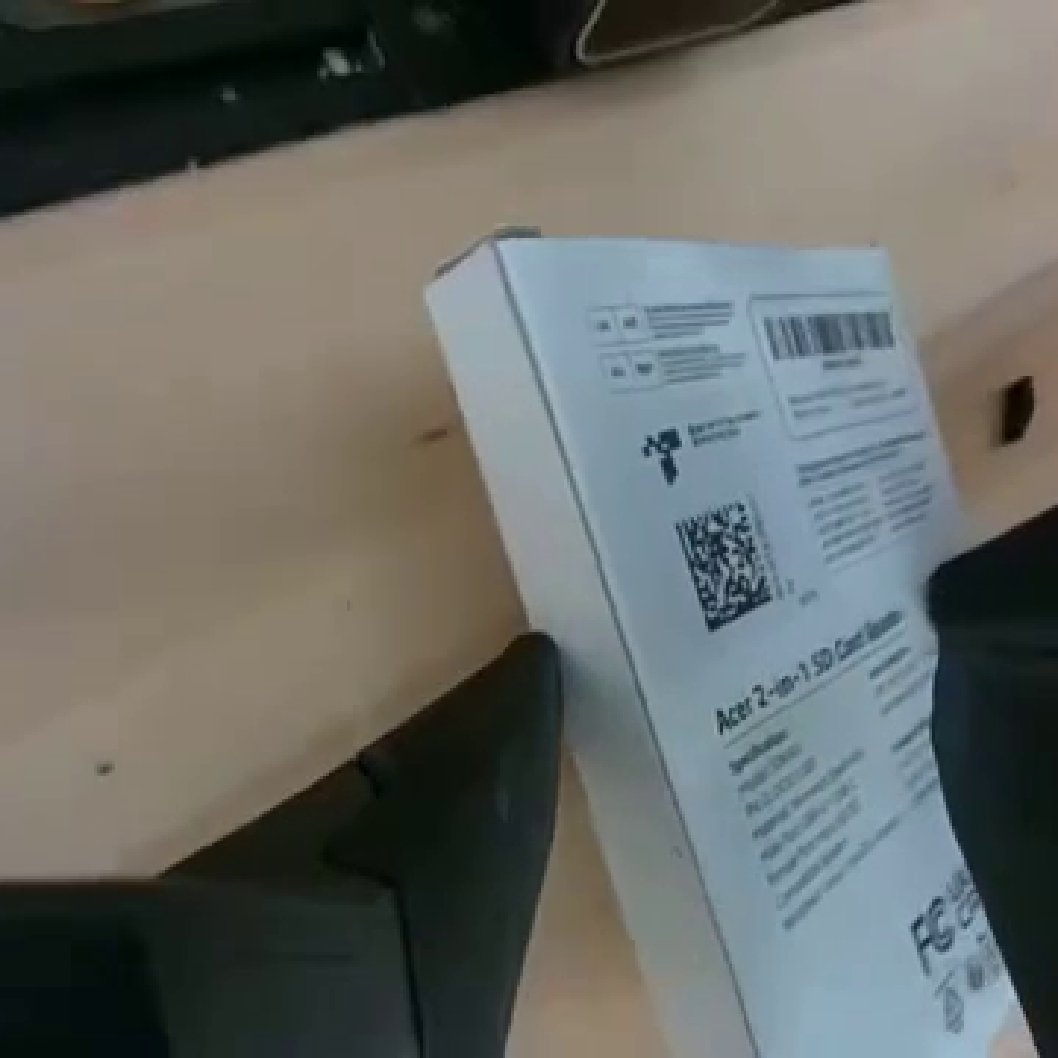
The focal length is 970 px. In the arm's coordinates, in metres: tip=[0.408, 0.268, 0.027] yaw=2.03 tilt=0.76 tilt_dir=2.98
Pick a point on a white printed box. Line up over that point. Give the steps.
White printed box: pixel (742, 559)
Where the gripper would land: (755, 689)
Gap right in the image ≈ -0.001 m
Gap up in the image ≈ 0.015 m
Image right, in the arm's axes = (cos(yaw), sin(yaw)) = (cos(2.03), sin(2.03)) = (-0.443, 0.896)
Image up, in the arm's axes = (-sin(yaw), cos(yaw)) = (-0.896, -0.443)
Move = gap right × image right + gap up × image up = -0.001 × (-0.443, 0.896) + 0.015 × (-0.896, -0.443) = (-0.013, -0.008) m
Goal = tip + move = (0.408, 0.268) + (-0.013, -0.008) = (0.395, 0.260) m
Distance to move = √((-0.013)² + (-0.008)²) = 0.015 m
Lined up to begin with (within 0.02 m)? 0.015 < 0.02, so yes
